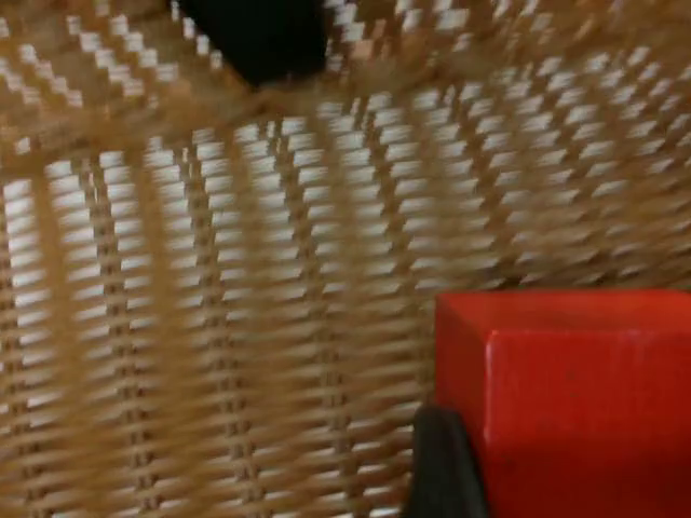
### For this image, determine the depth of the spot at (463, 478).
Maybe 9.1 centimeters.

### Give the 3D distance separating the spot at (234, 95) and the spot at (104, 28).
About 3.7 centimeters, straight-line.

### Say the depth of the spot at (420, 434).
Close to 10.7 centimeters.

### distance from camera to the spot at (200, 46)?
Approximately 17.1 centimeters.

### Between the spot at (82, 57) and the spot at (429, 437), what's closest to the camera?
The spot at (429, 437) sits closer.

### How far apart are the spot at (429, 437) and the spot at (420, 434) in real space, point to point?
It's about 0.3 centimeters.

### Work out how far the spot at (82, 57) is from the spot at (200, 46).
Around 3.0 centimeters.

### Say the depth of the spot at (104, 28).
I'd say 16.9 centimeters.

